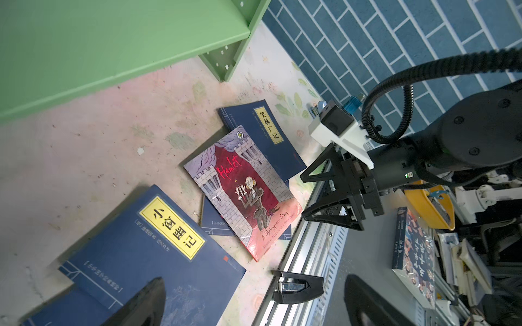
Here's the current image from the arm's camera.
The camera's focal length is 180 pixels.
To line the gripper up with the red-and-grey castle-cover book at (234,174), it needs to move 1.2 inches to the left.
Taken left-right from the claw, the cover at (252,116) is located 0.1 inches to the right.
Distance from the claw tips to the dark blue book at (153,243) is estimated at 7.9 inches.
In the gripper's forward direction, the gap from the tips to the red-and-grey castle-cover book at (234,174) measures 9.5 inches.
The cover at (252,116) is at a depth of 16.3 inches.
